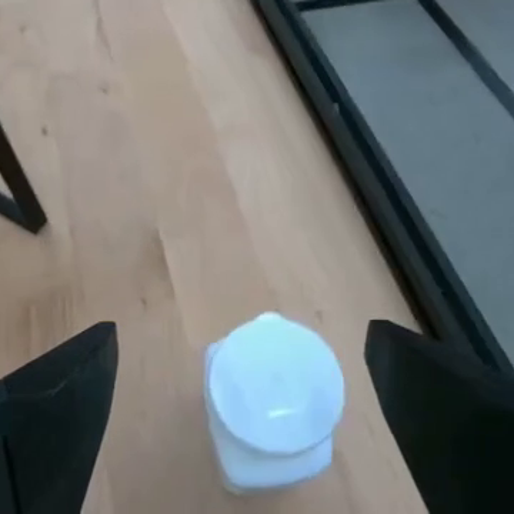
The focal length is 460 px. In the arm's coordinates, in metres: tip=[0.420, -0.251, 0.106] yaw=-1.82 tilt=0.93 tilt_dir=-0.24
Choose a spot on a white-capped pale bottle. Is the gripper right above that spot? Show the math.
White-capped pale bottle: at (273, 400)
Where the gripper would land: (233, 375)
Error right in the image: about 0.011 m
Error up in the image: about -0.007 m
Image right, in the arm's axes = (cos(yaw), sin(yaw)) = (cos(-1.82), sin(-1.82)) = (-0.247, -0.969)
Image up, in the arm's axes = (-sin(yaw), cos(yaw)) = (0.969, -0.247)
Move = error right * image right + error up * image up = 0.011 * (-0.247, -0.969) + (-0.007) * (0.969, -0.247) = (-0.009, -0.009) m
New position = tip + move = (0.420, -0.251) + (-0.009, -0.009) = (0.411, -0.260) m
Length of the move = sqrt((-0.009)^2 + (-0.009)^2) = 0.013 m
Lined up (within 0.02 m)? 0.013 < 0.02, so yes
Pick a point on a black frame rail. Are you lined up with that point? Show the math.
Black frame rail: at (381, 186)
Where the gripper would land: (233, 375)
Error right in the image: about 0.090 m
Error up in the image: about 0.124 m
Image right, in the arm's axes = (cos(yaw), sin(yaw)) = (cos(-1.82), sin(-1.82)) = (-0.247, -0.969)
Image up, in the arm's axes = (-sin(yaw), cos(yaw)) = (0.969, -0.247)
Move = error right * image right + error up * image up = 0.090 * (-0.247, -0.969) + 0.124 * (0.969, -0.247) = (0.098, -0.118) m
New position = tip + move = (0.420, -0.251) + (0.098, -0.118) = (0.518, -0.369) m
Length of the move = sqrt(0.098^2 + (-0.118)^2) = 0.153 m
Lined up (within 0.02 m)? 0.153 >= 0.02, so no
